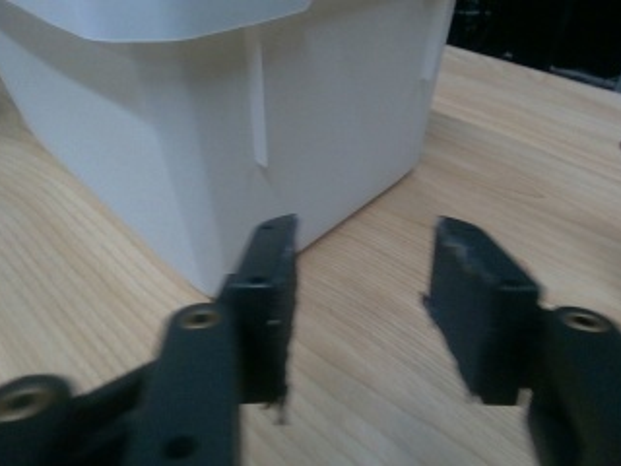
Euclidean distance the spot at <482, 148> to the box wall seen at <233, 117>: 20.7cm
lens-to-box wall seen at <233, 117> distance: 13.2cm
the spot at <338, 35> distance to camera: 14.5cm
